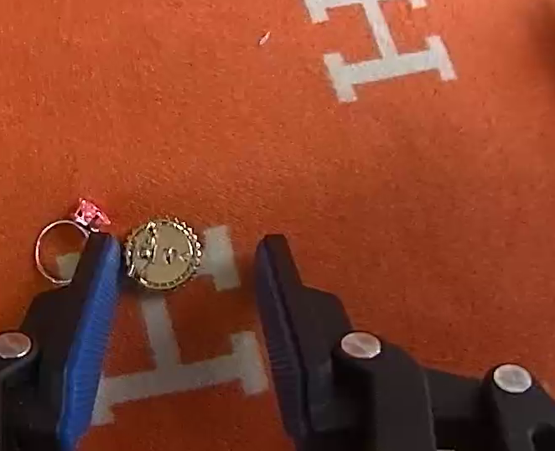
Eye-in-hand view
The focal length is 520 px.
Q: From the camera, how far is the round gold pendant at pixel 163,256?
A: 12.7 centimetres
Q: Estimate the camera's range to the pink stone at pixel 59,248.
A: 12.5 centimetres
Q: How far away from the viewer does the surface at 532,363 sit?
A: 14.7 centimetres
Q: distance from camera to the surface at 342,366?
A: 8.4 centimetres
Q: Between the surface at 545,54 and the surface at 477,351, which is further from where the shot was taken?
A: The surface at 545,54
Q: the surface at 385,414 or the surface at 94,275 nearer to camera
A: The surface at 385,414
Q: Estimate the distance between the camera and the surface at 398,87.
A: 15.5 centimetres
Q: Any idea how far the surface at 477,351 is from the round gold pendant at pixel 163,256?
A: 9.5 centimetres
